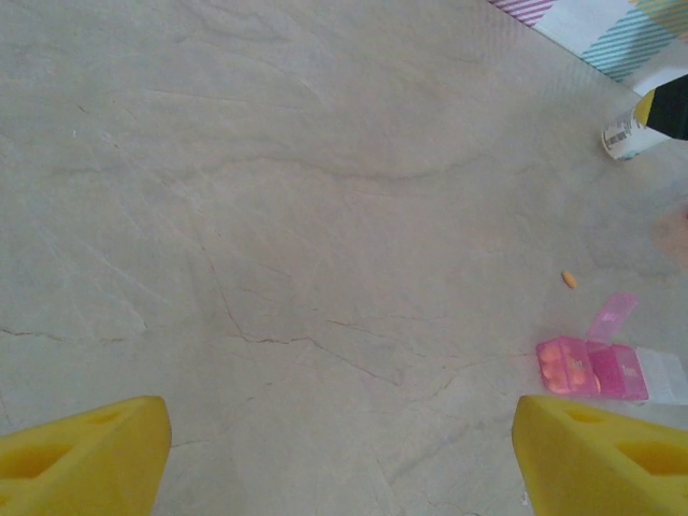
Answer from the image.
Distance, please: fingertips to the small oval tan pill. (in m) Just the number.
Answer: 0.330
